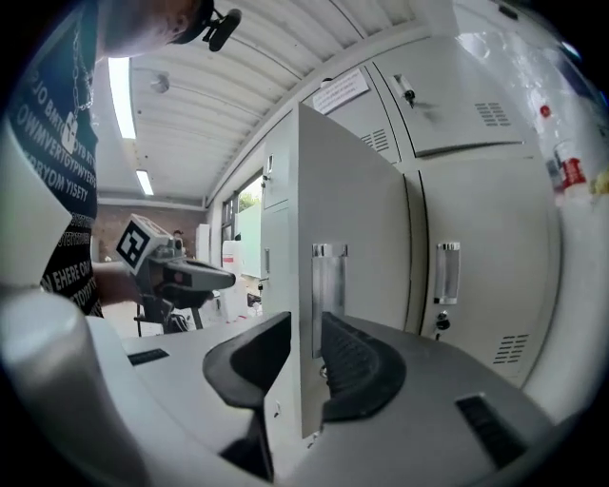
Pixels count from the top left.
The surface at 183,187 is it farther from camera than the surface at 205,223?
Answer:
no
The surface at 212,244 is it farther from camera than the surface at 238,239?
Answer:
yes
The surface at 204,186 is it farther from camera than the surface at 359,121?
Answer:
yes
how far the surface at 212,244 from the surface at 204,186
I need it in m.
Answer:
Just about 1.68 meters.
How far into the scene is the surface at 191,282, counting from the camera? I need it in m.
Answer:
Maybe 0.17 meters.
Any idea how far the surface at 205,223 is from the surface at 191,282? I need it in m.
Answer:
Close to 5.35 meters.
